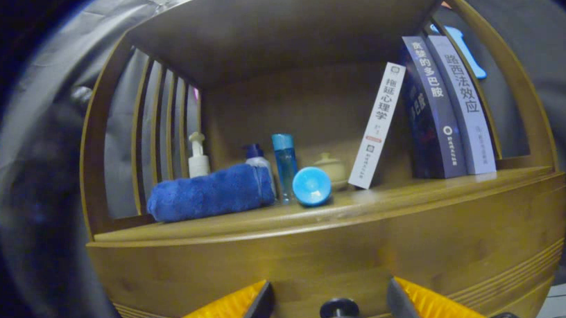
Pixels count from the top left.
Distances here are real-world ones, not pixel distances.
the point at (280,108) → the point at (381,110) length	28 centimeters
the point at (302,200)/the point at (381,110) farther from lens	The point at (381,110)
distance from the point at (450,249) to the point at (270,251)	13 centimeters
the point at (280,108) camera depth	55 centimeters
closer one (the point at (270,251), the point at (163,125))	The point at (270,251)
